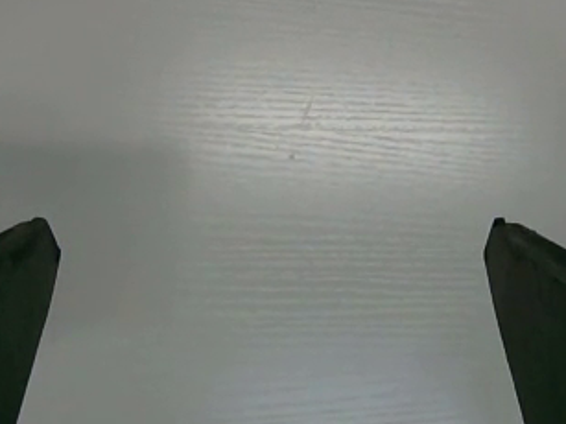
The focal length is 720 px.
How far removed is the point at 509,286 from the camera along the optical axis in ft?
0.446

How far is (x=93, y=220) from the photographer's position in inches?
11.30

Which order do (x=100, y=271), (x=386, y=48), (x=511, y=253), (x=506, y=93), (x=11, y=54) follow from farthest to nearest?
(x=506, y=93) → (x=386, y=48) → (x=100, y=271) → (x=11, y=54) → (x=511, y=253)

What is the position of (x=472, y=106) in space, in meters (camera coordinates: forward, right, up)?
(0.331, 0.088, 0.049)

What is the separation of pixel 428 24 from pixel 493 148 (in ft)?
0.218

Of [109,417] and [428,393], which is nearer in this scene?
[109,417]

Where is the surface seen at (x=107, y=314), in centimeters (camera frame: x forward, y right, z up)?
(29.5, -7.0, -4.0)

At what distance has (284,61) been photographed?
0.301 m

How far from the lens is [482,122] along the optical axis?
13.14 inches

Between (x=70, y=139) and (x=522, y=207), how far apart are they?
0.211 metres

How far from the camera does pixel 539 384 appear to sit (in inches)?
4.77

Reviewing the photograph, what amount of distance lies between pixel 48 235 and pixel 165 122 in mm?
143

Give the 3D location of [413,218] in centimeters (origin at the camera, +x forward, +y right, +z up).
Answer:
(33.0, 6.0, -0.3)

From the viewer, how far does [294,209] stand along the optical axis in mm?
312

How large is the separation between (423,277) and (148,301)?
4.92 inches

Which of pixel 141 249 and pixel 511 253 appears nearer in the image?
pixel 511 253

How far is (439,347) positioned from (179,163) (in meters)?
0.151

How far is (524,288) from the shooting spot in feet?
0.416

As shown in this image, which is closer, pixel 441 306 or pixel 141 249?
pixel 141 249

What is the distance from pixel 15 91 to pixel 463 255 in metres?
0.209

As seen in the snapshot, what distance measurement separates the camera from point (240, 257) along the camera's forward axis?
0.308 metres

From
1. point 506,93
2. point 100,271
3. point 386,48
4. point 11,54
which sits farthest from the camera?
point 506,93

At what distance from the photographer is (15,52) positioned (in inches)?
10.60
